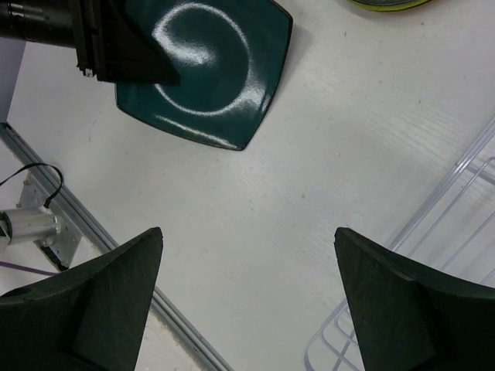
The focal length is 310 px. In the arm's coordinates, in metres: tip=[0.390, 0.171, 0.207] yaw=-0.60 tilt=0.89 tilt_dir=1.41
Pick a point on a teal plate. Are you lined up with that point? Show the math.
Teal plate: at (226, 46)
Spot straight below the gripper: (338, 197)
Error right in the picture ≈ -0.122 m
Error up in the picture ≈ 0.175 m
Picture right, in the arm's axes = (cos(yaw), sin(yaw)) = (cos(-0.60), sin(-0.60)) = (0.825, -0.565)
Picture up, in the arm's axes = (-sin(yaw), cos(yaw)) = (0.565, 0.825)
Move = error right × picture right + error up × picture up = -0.122 × (0.825, -0.565) + 0.175 × (0.565, 0.825) = (-0.002, 0.213) m
New position = tip + move = (0.390, 0.171) + (-0.002, 0.213) = (0.388, 0.384) m
Distance to move = √((-0.002)² + 0.213²) = 0.213 m
Lined up (within 0.02 m)? 0.213 ≥ 0.02, so no
